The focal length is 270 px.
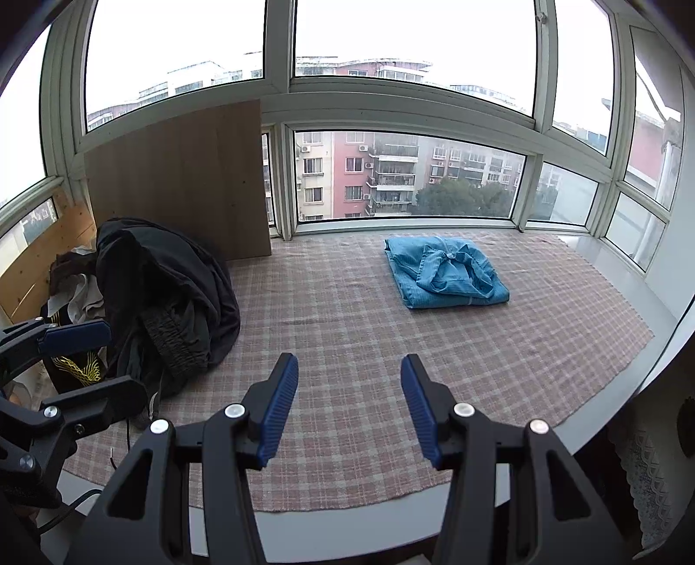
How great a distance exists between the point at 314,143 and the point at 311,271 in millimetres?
345

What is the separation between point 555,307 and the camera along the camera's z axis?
1.698 feet

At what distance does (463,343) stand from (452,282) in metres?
0.132

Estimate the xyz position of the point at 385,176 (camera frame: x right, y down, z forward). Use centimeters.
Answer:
(11.1, -32.7, 72.5)

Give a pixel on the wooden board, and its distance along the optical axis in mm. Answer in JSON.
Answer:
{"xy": [182, 177], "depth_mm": 492}

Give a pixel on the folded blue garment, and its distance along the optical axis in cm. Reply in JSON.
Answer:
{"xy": [446, 274], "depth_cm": 54.1}

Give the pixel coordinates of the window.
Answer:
[408, 173]

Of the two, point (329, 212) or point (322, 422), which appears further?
point (329, 212)

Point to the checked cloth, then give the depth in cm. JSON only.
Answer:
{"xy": [347, 329], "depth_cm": 47.4}

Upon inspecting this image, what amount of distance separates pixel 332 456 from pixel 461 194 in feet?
2.716

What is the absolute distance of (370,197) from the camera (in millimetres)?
758

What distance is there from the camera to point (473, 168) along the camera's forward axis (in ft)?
2.429

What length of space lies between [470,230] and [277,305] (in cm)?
65.9

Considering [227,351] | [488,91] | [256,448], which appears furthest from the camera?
[488,91]

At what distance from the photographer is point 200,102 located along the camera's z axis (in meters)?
0.447

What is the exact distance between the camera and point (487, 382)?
380 mm

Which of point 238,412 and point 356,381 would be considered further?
point 356,381

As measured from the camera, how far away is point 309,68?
50.2cm

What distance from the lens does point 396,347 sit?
0.441 m

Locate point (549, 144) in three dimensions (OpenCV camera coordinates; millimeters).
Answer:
(727, -518, 644)

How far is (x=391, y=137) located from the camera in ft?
2.145
